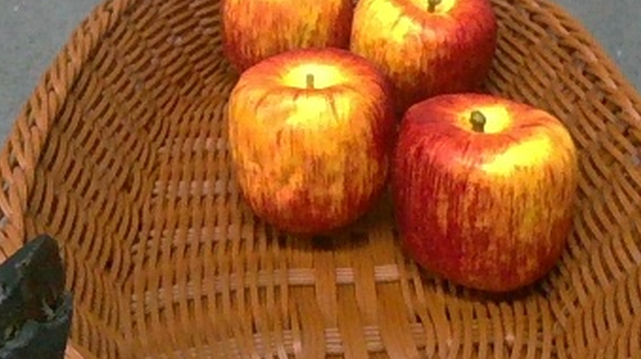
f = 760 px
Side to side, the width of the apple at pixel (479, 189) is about 64 mm.
